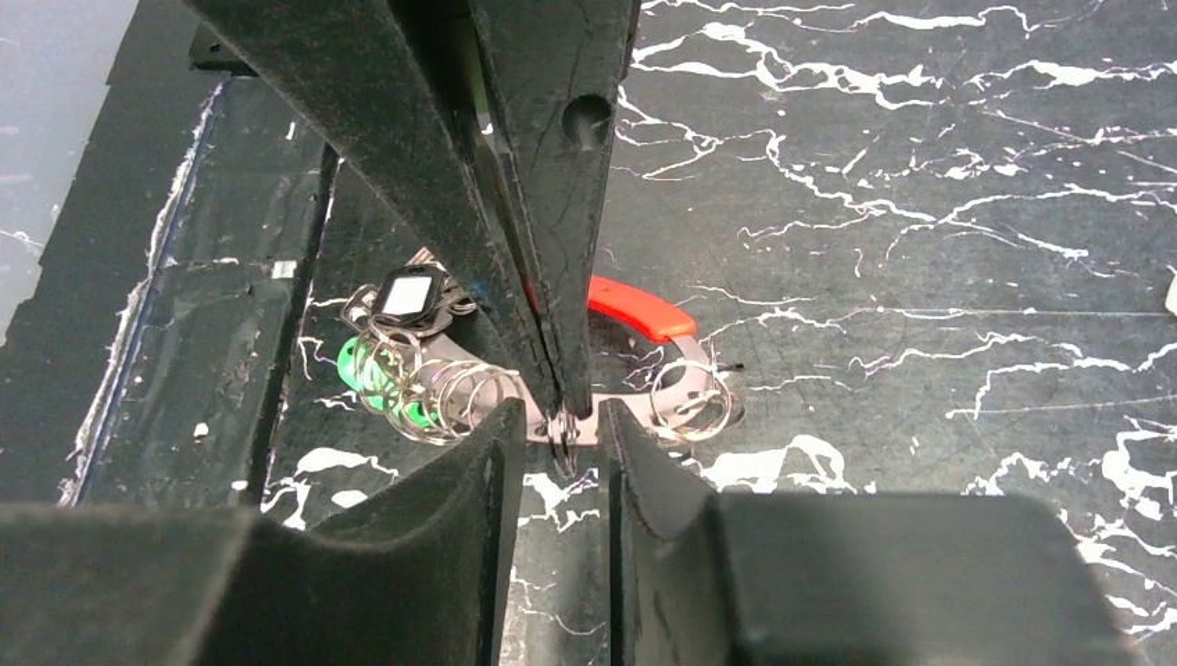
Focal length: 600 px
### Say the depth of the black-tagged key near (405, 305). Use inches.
Around 9.0 in.

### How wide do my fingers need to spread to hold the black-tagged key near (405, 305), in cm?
I'd put it at 2.5 cm.

